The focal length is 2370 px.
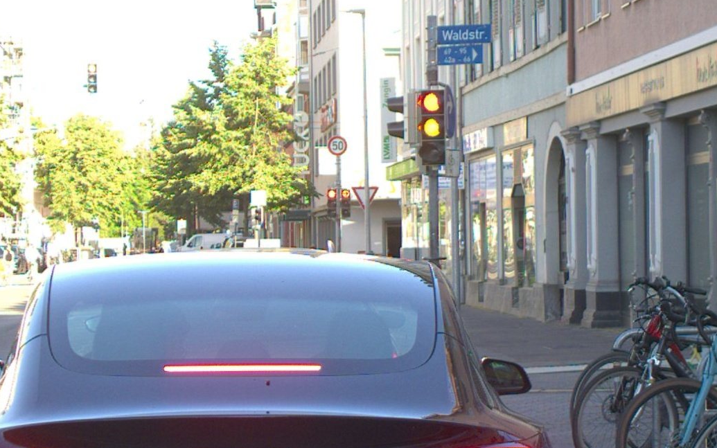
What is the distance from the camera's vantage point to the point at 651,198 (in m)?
37.6

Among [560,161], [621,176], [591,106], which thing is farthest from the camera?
[560,161]

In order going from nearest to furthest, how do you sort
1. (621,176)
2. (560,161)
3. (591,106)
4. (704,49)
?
(704,49), (621,176), (591,106), (560,161)

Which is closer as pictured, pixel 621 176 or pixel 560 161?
pixel 621 176

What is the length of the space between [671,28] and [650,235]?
4.97 metres

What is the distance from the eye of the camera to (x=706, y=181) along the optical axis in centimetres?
3259

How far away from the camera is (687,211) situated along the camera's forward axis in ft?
107

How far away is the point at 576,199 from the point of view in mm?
43248

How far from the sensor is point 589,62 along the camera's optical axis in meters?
40.6

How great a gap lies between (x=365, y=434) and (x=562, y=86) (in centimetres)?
3803

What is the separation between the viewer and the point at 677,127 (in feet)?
108

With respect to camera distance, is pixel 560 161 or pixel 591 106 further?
pixel 560 161

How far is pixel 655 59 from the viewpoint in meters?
34.2

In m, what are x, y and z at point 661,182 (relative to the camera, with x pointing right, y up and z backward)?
(4.48, 0.61, -35.38)

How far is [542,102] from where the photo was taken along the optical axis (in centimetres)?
4616

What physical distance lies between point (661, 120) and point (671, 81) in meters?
1.30

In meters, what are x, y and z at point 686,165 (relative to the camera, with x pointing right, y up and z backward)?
(4.46, 0.79, -32.59)

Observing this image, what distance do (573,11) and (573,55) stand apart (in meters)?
0.79

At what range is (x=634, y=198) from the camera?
37537 millimetres

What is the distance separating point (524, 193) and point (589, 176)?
31.0ft

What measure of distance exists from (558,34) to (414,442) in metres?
38.3

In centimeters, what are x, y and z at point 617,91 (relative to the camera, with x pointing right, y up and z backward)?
(403, 205, -3730)
